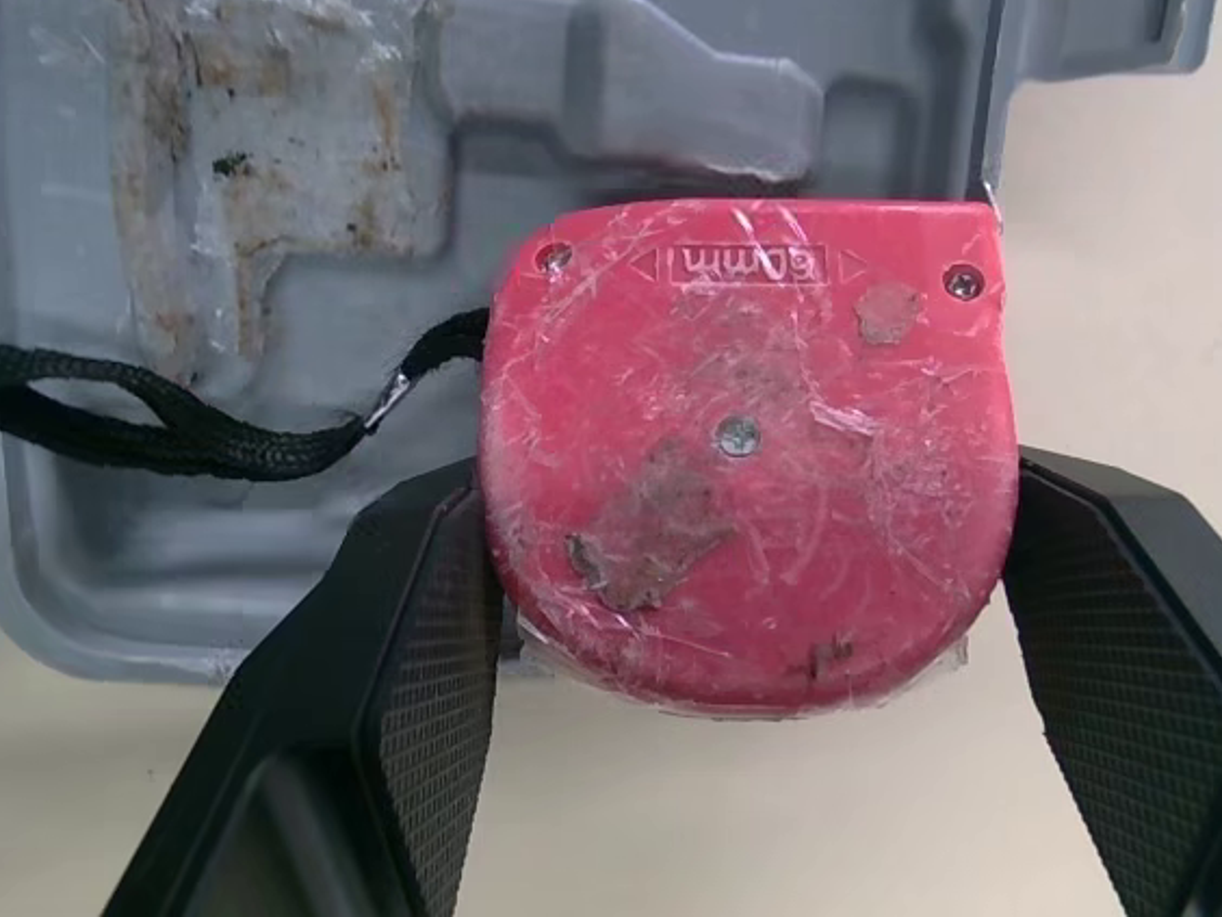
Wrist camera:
<question>Exceeds 4cm in width: the red tape measure at pixel [746, 473]? Write 1 for yes and 0 for no.</question>
<answer>1</answer>
<question>depth from camera for the red tape measure at pixel [746, 473]
Measure in cm. Round it. Leave out the unit.</question>
<answer>9</answer>
